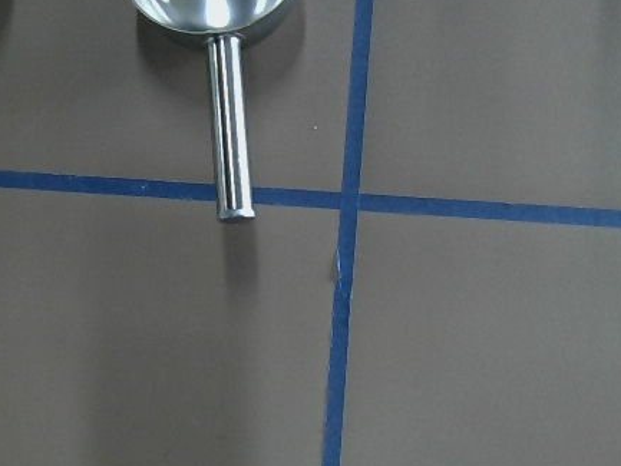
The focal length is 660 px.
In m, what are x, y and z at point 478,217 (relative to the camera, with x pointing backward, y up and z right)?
(-0.376, 0.009, 0.094)

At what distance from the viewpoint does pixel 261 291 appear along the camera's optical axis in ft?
1.227

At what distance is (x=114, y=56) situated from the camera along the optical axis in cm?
38.1

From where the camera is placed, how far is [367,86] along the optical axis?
38.0 cm

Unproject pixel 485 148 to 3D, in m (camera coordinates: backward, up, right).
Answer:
(-0.377, 0.048, 0.098)

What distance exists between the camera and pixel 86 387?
0.372 meters

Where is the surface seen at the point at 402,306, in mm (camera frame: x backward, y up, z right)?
(-373, -41, 51)

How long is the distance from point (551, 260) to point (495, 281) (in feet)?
0.109

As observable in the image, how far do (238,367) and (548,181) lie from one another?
0.203m

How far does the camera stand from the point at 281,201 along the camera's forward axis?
377mm

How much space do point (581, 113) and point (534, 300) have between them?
108 millimetres

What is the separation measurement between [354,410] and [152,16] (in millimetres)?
237

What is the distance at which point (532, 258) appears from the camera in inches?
14.74

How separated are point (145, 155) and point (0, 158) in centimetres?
8.5

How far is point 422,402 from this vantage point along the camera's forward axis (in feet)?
1.215

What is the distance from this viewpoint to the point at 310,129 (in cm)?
37.9

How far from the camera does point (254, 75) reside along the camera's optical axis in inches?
14.97

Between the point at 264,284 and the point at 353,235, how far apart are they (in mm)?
57
